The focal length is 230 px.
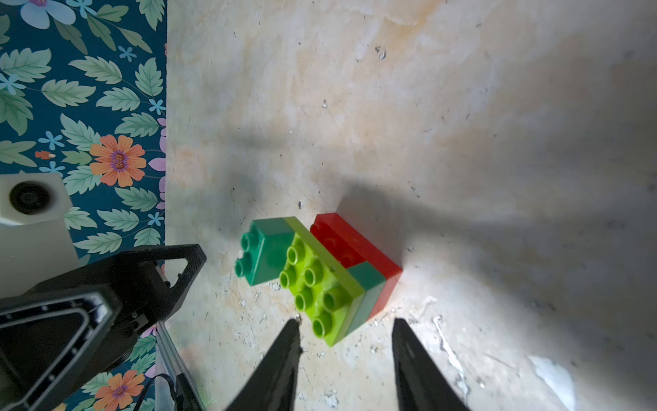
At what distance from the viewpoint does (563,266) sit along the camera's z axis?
91mm

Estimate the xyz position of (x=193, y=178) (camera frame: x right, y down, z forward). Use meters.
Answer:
(-0.255, -0.034, 0.401)

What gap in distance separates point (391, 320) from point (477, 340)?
0.047 meters

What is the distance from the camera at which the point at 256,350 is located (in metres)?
0.077

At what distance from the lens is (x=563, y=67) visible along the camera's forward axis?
91 millimetres

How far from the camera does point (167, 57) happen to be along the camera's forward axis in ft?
1.696

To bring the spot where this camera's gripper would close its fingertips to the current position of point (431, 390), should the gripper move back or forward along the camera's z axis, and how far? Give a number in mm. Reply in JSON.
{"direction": "back", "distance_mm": 33}

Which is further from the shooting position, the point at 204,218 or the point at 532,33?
the point at 204,218

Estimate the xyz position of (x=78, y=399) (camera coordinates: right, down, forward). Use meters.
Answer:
(-0.592, 0.421, 0.524)

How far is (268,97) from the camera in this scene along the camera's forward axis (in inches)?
9.20

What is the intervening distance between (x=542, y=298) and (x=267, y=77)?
261 mm

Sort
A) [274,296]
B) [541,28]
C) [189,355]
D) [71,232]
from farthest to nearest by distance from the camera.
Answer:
[71,232] → [189,355] → [274,296] → [541,28]

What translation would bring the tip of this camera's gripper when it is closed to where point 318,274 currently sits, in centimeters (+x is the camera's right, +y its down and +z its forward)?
(-1.0, -1.8, 1.2)

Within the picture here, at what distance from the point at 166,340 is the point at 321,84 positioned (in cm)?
67.4

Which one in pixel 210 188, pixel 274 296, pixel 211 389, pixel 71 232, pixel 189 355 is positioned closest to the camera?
pixel 211 389

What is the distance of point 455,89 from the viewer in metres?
0.117

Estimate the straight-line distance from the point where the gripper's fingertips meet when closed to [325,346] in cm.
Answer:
10.5

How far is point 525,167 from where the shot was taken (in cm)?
9.9

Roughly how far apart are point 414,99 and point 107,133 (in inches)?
25.94

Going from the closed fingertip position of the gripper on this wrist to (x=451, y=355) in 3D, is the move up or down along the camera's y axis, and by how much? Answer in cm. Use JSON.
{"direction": "down", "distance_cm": 2.5}

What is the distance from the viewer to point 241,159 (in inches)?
10.84

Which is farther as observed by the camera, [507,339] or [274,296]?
[274,296]

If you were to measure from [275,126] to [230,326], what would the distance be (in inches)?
9.89

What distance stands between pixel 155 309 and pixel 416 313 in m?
0.210

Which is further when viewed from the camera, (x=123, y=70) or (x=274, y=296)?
(x=123, y=70)

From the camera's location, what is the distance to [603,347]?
0.084m

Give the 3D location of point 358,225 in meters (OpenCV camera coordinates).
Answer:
(0.013, 0.016, 0.159)
